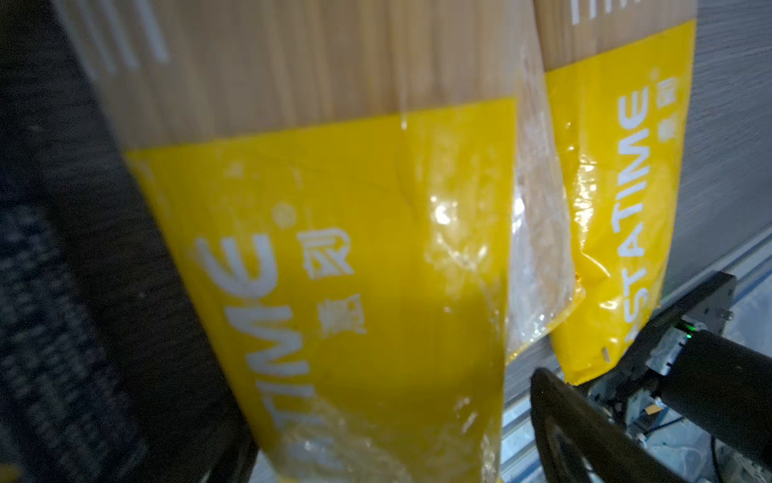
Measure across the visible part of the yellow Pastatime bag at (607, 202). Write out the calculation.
Physical size: about 13.9 cm
Endpoints: (592, 378), (621, 46)
Apparent size = sqrt((621 - 592)^2 + (378 - 46)^2) = 333 px
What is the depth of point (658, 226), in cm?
11.9
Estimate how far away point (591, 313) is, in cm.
12.1
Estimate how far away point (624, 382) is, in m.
0.195
